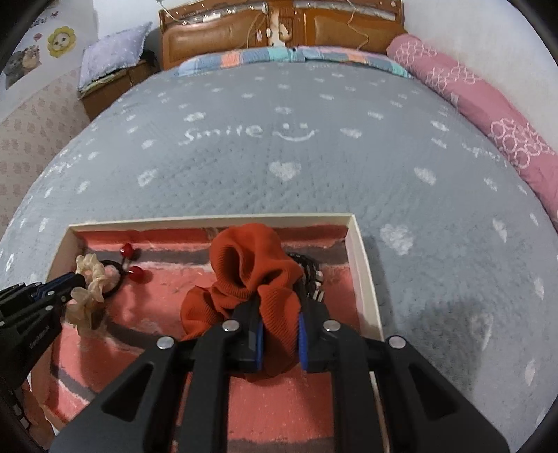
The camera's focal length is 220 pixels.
Q1. Distance of the point at (419, 270) from the lens? Measure in millimeters. Return JSON.
A1. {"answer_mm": 169}

Q2. Distance of the point at (253, 187) from the lens? Measure in millimeters. Return JSON.
A2. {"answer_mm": 241}

Q3. Distance of the point at (392, 254) from the lens? Measure in millimeters. Return JSON.
A3. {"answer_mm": 183}

Q4. Distance of the point at (246, 222) from the lens? Measure in millimeters. Return JSON.
A4. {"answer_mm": 173}

Q5. Distance of the point at (261, 101) from the lens? Measure in millimeters. Return JSON.
A5. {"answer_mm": 436}

